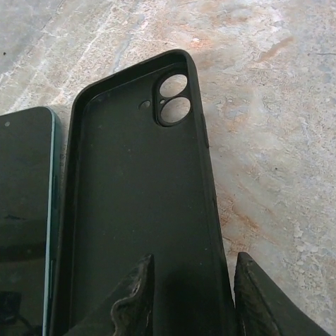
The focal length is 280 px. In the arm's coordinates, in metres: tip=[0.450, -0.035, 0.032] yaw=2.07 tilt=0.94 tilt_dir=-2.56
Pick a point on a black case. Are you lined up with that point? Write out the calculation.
Black case: at (138, 208)
Spot straight below the gripper: (197, 270)
Error right in the image ≈ -0.026 m
Error up in the image ≈ 0.027 m
Image right, in the arm's axes = (cos(yaw), sin(yaw)) = (cos(2.07), sin(2.07)) = (-0.479, 0.878)
Image up, in the arm's axes = (-sin(yaw), cos(yaw)) = (-0.878, -0.479)
Move = error right × image right + error up × image up = -0.026 × (-0.479, 0.878) + 0.027 × (-0.878, -0.479) = (-0.011, -0.036) m
Goal = tip + move = (0.450, -0.035) + (-0.011, -0.036) = (0.439, -0.071) m
Length of the move = √((-0.011)² + (-0.036)²) = 0.038 m
Lined up (within 0.02 m)? 0.038 ≥ 0.02, so no
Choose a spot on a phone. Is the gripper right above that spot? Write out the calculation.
Phone: at (3, 223)
Spot straight below the gripper: (197, 270)
Error right in the image ≈ -0.090 m
Error up in the image ≈ 0.022 m
Image right, in the arm's axes = (cos(yaw), sin(yaw)) = (cos(2.07), sin(2.07)) = (-0.479, 0.878)
Image up, in the arm's axes = (-sin(yaw), cos(yaw)) = (-0.878, -0.479)
Move = error right × image right + error up × image up = -0.090 × (-0.479, 0.878) + 0.022 × (-0.878, -0.479) = (0.024, -0.090) m
Goal = tip + move = (0.450, -0.035) + (0.024, -0.090) = (0.474, -0.125) m
Length of the move = √(0.024² + (-0.090)²) = 0.093 m
Lined up (within 0.02 m)? 0.093 ≥ 0.02, so no
